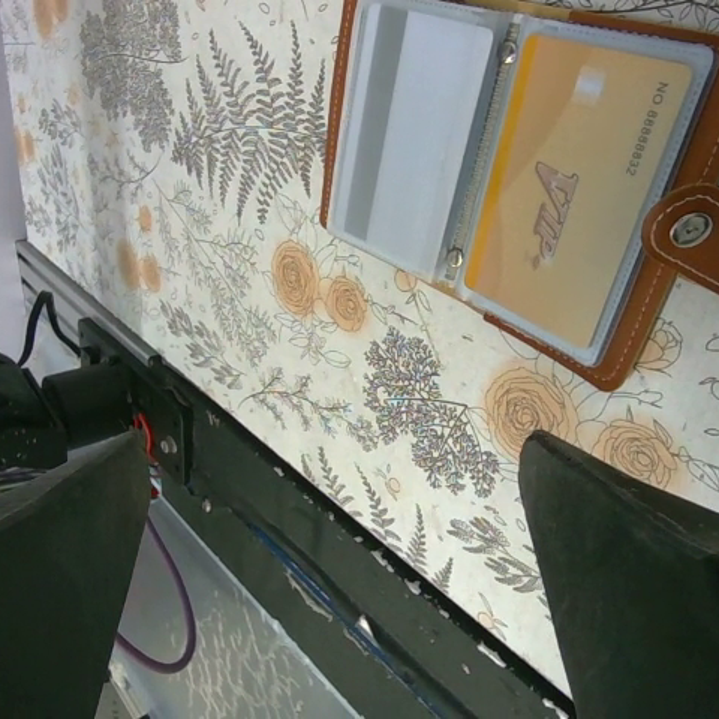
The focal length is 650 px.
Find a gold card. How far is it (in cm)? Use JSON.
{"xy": [598, 96], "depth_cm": 18.6}
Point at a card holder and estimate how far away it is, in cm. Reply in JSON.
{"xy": [417, 123], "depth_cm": 23.3}
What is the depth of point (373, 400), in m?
0.31
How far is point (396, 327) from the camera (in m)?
0.29
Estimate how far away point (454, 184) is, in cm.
23.0
